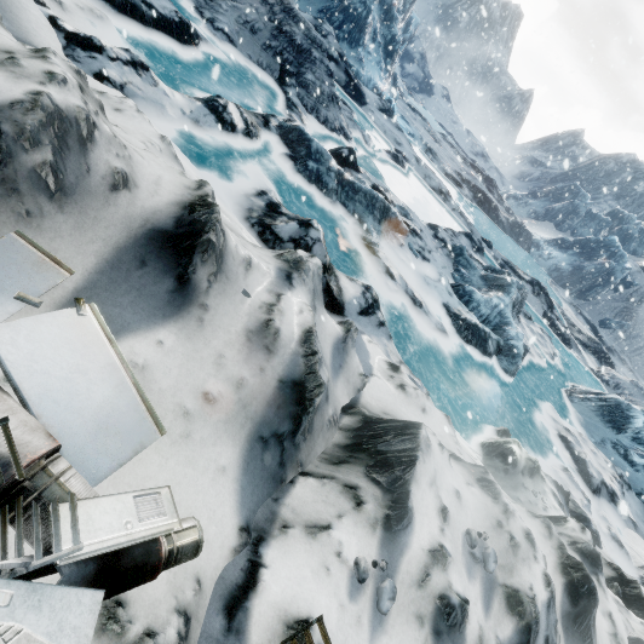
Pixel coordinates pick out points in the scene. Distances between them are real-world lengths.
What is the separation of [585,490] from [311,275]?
888 cm

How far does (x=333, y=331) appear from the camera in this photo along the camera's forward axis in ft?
13.8

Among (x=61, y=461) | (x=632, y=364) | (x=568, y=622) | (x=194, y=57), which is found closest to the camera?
(x=61, y=461)

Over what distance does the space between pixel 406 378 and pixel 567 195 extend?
178 ft

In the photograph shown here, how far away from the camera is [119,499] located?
1.59 meters

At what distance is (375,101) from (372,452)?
20.8 m

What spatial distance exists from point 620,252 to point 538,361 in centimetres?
3237

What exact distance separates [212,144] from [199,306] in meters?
4.71

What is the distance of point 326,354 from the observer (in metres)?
3.87

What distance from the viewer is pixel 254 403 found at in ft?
9.10

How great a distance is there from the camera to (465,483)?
3.38m

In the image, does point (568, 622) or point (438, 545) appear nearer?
point (438, 545)

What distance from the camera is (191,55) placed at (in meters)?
7.85

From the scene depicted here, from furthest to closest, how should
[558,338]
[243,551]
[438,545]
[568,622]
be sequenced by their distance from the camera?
[558,338]
[568,622]
[438,545]
[243,551]

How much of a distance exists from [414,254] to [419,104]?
5629 centimetres

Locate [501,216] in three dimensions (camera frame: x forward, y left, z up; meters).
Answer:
(31.34, -14.66, 8.70)

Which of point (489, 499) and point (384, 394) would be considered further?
point (384, 394)

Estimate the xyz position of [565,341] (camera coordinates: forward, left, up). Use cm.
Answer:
(1852, -1155, -90)

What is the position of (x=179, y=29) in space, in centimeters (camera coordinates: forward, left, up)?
(746, 285, 587)

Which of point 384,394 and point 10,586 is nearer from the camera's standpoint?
point 10,586

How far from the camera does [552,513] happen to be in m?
5.80

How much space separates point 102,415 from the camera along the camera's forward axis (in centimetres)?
181

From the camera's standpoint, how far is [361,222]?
28.6 feet
